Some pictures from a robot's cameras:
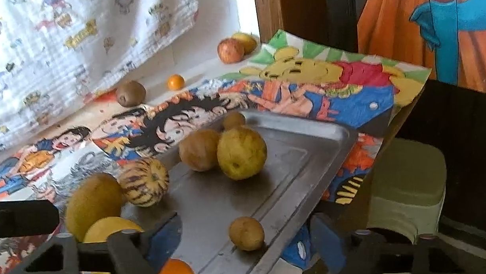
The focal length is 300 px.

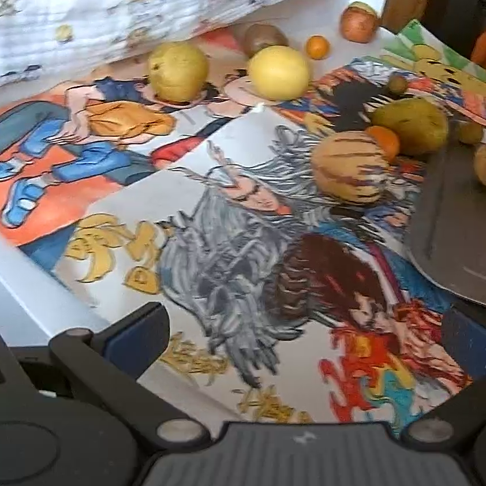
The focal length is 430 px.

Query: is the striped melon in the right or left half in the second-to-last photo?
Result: left
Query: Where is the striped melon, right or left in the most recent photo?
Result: right
